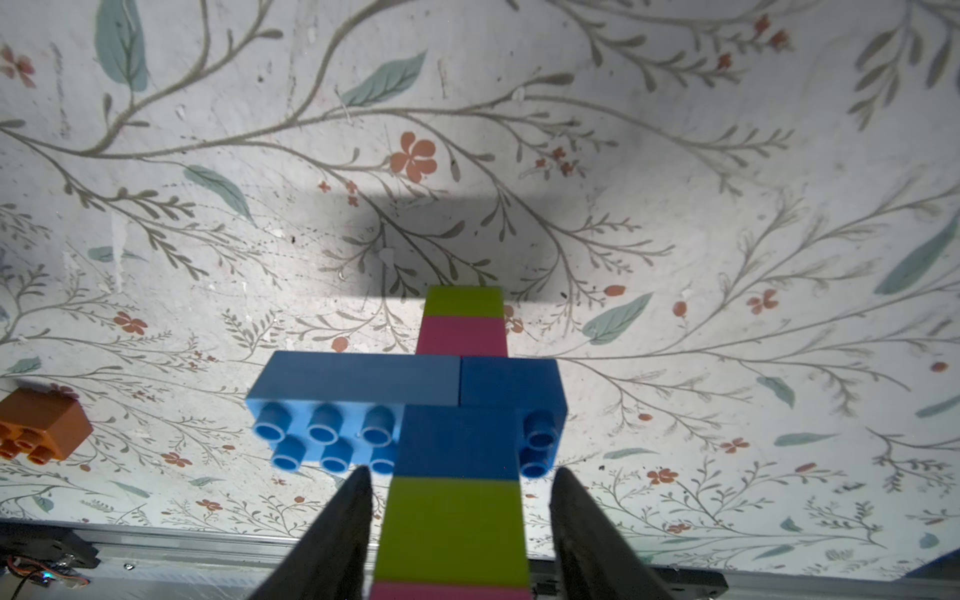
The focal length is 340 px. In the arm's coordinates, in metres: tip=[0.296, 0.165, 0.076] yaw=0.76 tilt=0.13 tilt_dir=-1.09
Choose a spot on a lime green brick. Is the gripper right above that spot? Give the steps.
Lime green brick: at (451, 538)
Where the gripper would land: (474, 320)
Gap right in the picture ≈ -0.002 m
Gap up in the picture ≈ 0.015 m (measured in the arm's xy plane; from this camera angle, the point appears below the landing spot)
Picture right, in the arm's axes = (cos(yaw), sin(yaw)) = (cos(0.76), sin(0.76)) = (0.725, 0.689)
Picture up, in the arm's axes = (-sin(yaw), cos(yaw)) = (-0.689, 0.725)
Move = gap right × picture right + gap up × picture up = -0.002 × (0.725, 0.689) + 0.015 × (-0.689, 0.725) = (-0.012, 0.009) m
New position = tip + move = (0.296, 0.165) + (-0.012, 0.009) = (0.284, 0.174) m
Length of the move = √((-0.012)² + 0.009²) = 0.015 m
Lined up (within 0.02 m)? 0.015 < 0.02, so yes
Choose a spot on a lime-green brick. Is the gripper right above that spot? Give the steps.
Lime-green brick: at (451, 301)
Where the gripper would land: (474, 320)
Gap right in the picture ≈ -0.009 m
Gap up in the picture ≈ 0.018 m
Picture right, in the arm's axes = (cos(yaw), sin(yaw)) = (cos(0.76), sin(0.76)) = (0.725, 0.689)
Picture up, in the arm's axes = (-sin(yaw), cos(yaw)) = (-0.689, 0.725)
Move = gap right × picture right + gap up × picture up = -0.009 × (0.725, 0.689) + 0.018 × (-0.689, 0.725) = (-0.019, 0.007) m
New position = tip + move = (0.296, 0.165) + (-0.019, 0.007) = (0.277, 0.172) m
Length of the move = √((-0.019)² + 0.007²) = 0.02025 m
Lined up (within 0.02 m)? 0.02025 ≥ 0.02, so no
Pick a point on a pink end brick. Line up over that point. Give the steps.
Pink end brick: at (451, 336)
Where the gripper would land: (474, 320)
Gap right in the picture ≈ -0.007 m
Gap up in the picture ≈ 0.017 m (measured in the arm's xy plane; from this camera angle, the point appears below the landing spot)
Picture right, in the arm's axes = (cos(yaw), sin(yaw)) = (cos(0.76), sin(0.76)) = (0.725, 0.689)
Picture up, in the arm's axes = (-sin(yaw), cos(yaw)) = (-0.689, 0.725)
Move = gap right × picture right + gap up × picture up = -0.007 × (0.725, 0.689) + 0.017 × (-0.689, 0.725) = (-0.017, 0.008) m
New position = tip + move = (0.296, 0.165) + (-0.017, 0.008) = (0.279, 0.173) m
Length of the move = √((-0.017)² + 0.008²) = 0.019 m
Lined up before the move (within 0.02 m)? 0.019 < 0.02, so yes
